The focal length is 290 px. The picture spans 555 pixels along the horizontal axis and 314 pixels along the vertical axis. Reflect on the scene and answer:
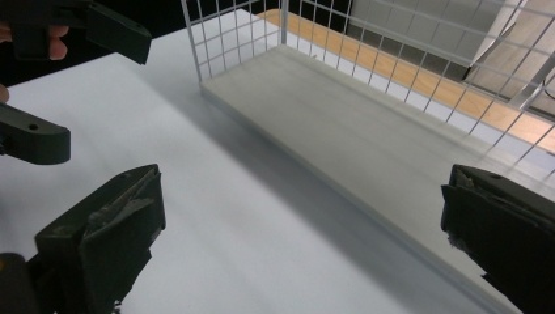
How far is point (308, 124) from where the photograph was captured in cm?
31.3

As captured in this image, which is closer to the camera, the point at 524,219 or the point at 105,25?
the point at 524,219

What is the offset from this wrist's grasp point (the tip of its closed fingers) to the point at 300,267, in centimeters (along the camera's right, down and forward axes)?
(1.0, 8.1, 11.2)

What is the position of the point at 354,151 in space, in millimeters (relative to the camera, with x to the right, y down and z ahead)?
(78, -6, 288)

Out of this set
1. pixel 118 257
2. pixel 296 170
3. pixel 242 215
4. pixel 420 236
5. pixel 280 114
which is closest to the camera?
pixel 118 257

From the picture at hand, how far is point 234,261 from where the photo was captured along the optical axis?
227mm

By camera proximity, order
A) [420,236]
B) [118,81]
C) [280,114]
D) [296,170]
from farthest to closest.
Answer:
[118,81] > [280,114] > [296,170] > [420,236]

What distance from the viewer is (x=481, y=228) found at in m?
0.075

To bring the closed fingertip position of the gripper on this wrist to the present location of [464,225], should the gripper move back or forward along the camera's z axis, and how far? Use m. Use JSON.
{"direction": "back", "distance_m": 0.032}

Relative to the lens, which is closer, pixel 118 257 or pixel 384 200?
pixel 118 257

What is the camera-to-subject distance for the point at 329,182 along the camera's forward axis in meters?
0.269

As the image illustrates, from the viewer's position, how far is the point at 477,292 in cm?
20.2

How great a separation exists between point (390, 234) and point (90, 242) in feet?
0.777

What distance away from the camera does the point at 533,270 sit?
6.3cm

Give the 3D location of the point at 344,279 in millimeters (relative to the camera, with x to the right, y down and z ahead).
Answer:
(52, 95, 219)

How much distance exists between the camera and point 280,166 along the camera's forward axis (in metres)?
0.293

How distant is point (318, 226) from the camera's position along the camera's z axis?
0.815ft

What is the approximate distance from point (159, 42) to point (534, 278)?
52.0 centimetres

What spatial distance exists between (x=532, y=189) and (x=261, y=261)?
25.2 centimetres

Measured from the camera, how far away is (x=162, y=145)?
31.1 centimetres

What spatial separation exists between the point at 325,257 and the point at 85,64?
436mm

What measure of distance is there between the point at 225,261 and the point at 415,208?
165mm

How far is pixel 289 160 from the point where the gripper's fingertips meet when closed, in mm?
187

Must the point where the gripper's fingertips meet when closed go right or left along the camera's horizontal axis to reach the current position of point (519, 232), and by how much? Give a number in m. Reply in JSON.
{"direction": "right", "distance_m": 0.047}

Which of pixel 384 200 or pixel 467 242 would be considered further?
pixel 384 200

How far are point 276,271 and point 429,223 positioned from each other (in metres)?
0.132

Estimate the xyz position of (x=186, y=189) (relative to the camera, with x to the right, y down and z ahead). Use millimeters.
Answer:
(-87, 31, 273)
